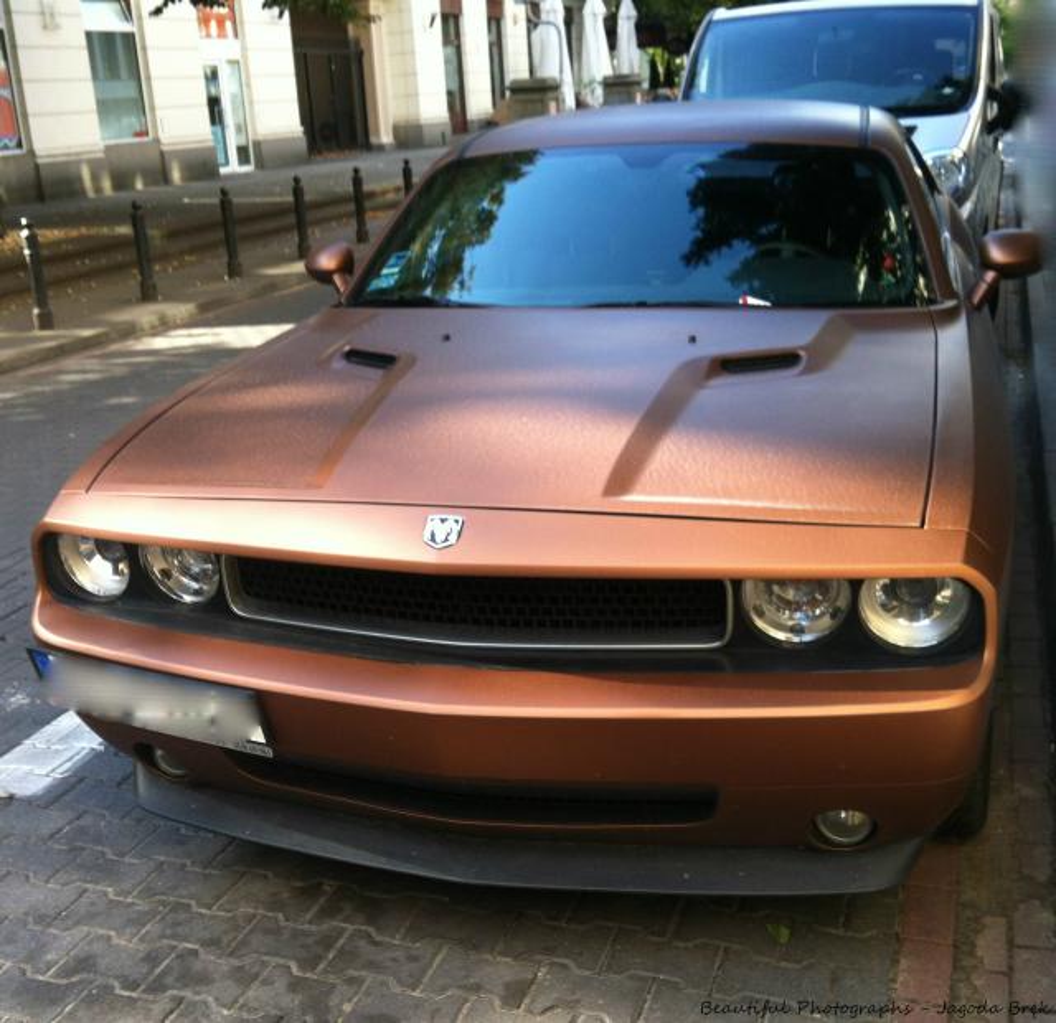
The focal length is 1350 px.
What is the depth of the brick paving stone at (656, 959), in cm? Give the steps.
Opposite edges: (610, 949), (717, 966)
Real span ≈ 22.3 cm
Span in the image = sqrt((717 - 610)^2 + (966 - 949)^2) = 108 px
Distance = focal length * real span / span in the image = 1350 * 22.3 / 108 = 278.8 cm
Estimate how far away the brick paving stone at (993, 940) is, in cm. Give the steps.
Opposite edges: (992, 916), (992, 972)
Real span ≈ 11.7 cm
Span in the image = 972 - 916 = 56 px
Distance = focal length * real span / span in the image = 1350 * 11.7 / 56 = 282.1 cm
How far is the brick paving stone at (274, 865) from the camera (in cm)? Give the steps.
Opposite edges: (217, 853), (342, 881)
Real span ≈ 30.9 cm
Span in the image = sqrt((342 - 217)^2 + (881 - 853)^2) = 128 px
Distance = focal length * real span / span in the image = 1350 * 30.9 / 128 = 325.9 cm
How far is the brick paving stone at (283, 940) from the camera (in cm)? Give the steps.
Opposite edges: (231, 925), (354, 953)
Real span ≈ 27.4 cm
Span in the image = sqrt((354 - 231)^2 + (953 - 925)^2) = 126 px
Distance = focal length * real span / span in the image = 1350 * 27.4 / 126 = 293.6 cm
